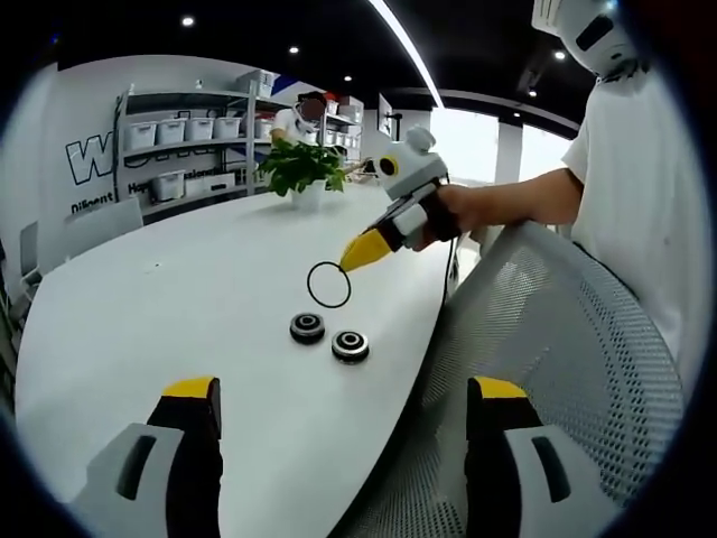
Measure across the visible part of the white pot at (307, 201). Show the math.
Actual size ≈ 12.6 cm
Opposite edges: (291, 196), (322, 196)
Size in the image = 322 - 291 = 31 px
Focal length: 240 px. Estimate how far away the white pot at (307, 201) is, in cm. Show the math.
Depth = focal length · actual size / size in the image = 240 · 12.6 / 31 = 97.5 cm
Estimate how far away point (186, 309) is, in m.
0.305
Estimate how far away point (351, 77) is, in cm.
344.7
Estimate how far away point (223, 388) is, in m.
0.200
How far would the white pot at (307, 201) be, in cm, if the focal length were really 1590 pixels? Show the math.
Depth = focal length · actual size / size in the image = 1590 · 12.6 / 31 = 646.3 cm
